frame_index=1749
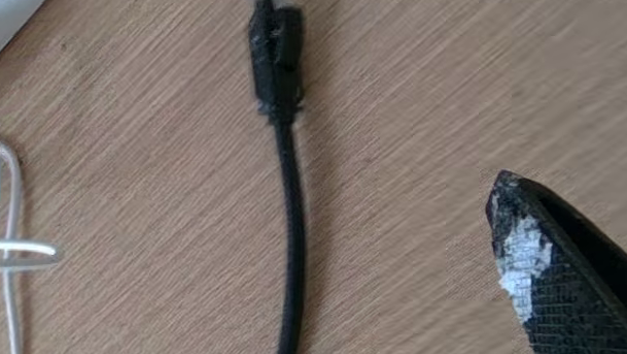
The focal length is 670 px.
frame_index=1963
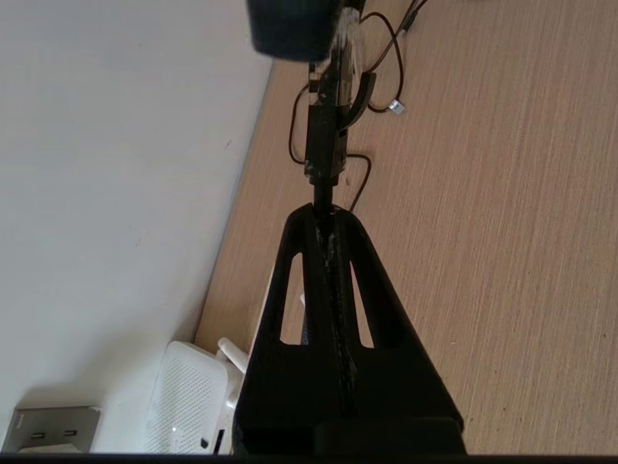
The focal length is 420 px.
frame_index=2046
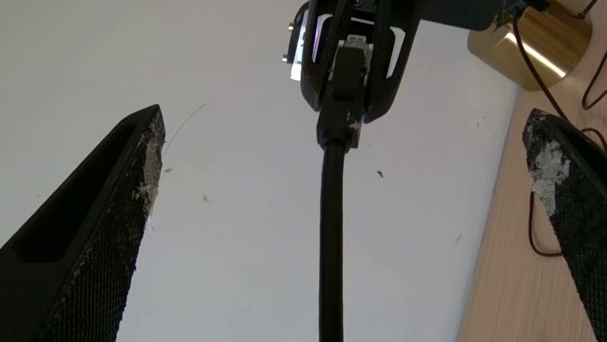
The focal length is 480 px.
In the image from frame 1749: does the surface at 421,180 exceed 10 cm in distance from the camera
yes
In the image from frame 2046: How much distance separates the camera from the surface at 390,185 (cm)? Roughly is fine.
56 cm
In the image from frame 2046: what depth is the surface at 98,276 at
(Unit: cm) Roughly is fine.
8 cm
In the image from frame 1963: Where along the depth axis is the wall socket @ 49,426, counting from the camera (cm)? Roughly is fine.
40 cm
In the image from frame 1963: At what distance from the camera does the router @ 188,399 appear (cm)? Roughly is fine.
45 cm
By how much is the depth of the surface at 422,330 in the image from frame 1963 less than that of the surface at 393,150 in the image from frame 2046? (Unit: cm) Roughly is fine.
21 cm
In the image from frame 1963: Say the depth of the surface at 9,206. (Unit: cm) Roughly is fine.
37 cm
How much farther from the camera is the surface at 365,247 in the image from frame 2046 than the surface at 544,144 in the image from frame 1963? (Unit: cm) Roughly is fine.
18 cm
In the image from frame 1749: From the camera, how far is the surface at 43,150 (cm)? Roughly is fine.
22 cm
